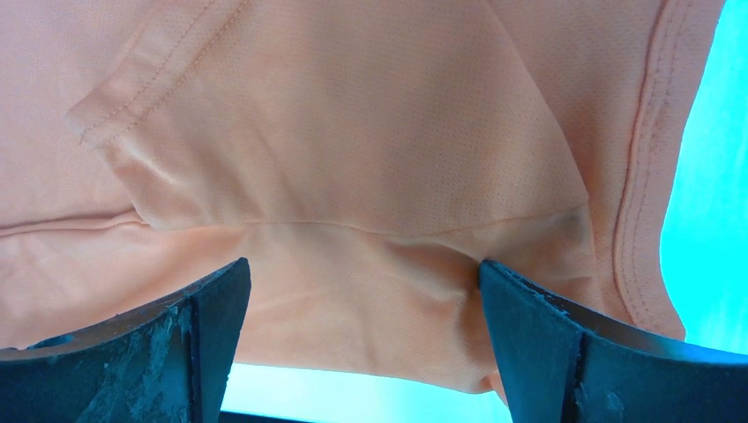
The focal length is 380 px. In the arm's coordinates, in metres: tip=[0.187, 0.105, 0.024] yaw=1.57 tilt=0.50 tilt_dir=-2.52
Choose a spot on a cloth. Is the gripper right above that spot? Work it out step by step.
Cloth: pixel (370, 143)
Where the gripper would land: (367, 260)
Error right in the image ~ 0.001 m
Error up in the image ~ 0.048 m
Image right, in the arm's axes = (cos(yaw), sin(yaw)) = (cos(1.57), sin(1.57)) = (0.001, 1.000)
Image up, in the arm's axes = (-sin(yaw), cos(yaw)) = (-1.000, 0.001)
Move = error right * image right + error up * image up = 0.001 * (0.001, 1.000) + 0.048 * (-1.000, 0.001) = (-0.048, 0.001) m
New position = tip + move = (0.187, 0.105) + (-0.048, 0.001) = (0.139, 0.106) m
Distance to move = sqrt((-0.048)**2 + 0.001**2) = 0.048 m
Lined up (within 0.02 m)? 0.048 >= 0.02, so no
